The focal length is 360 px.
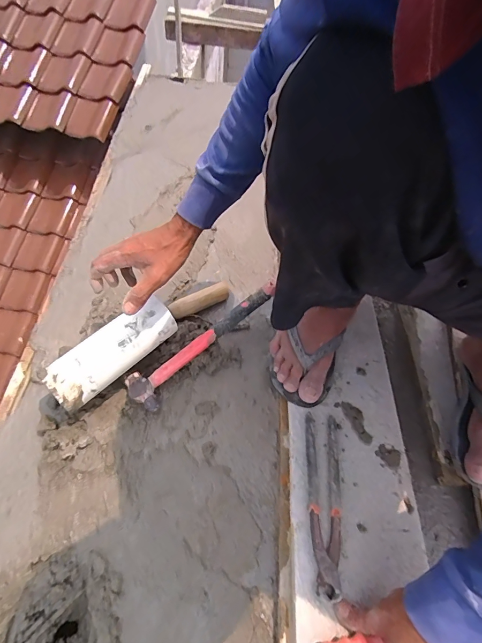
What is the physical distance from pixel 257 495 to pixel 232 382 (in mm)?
180

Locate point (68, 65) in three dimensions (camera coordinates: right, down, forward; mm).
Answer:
(-956, -1415, 1974)

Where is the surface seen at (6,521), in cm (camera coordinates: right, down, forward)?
(-30.8, 26.1, 46.7)

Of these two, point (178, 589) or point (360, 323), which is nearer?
point (178, 589)

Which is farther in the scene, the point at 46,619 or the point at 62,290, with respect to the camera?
the point at 62,290

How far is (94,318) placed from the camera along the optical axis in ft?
2.13

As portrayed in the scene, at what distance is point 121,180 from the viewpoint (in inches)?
34.13

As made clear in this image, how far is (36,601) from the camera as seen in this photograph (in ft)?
1.48

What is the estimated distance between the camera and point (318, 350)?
547mm

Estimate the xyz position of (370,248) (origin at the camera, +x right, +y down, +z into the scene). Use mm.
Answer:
(91, -51, 250)

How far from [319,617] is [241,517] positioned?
14.2cm

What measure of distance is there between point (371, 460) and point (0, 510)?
1.669 feet

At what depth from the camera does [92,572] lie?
44.7 centimetres

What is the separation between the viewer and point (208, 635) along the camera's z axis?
0.42 m

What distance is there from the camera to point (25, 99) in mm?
2078

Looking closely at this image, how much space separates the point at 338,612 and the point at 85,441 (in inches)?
15.38

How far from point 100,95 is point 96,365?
6.885 ft

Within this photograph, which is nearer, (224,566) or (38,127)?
(224,566)

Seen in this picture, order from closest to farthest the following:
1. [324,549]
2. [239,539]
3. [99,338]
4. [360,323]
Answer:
1. [324,549]
2. [239,539]
3. [99,338]
4. [360,323]

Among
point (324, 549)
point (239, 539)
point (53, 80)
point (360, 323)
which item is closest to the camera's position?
point (324, 549)

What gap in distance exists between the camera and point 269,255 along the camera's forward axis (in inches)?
29.55

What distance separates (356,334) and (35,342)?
560mm

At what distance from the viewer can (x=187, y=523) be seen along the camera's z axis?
49.0 cm
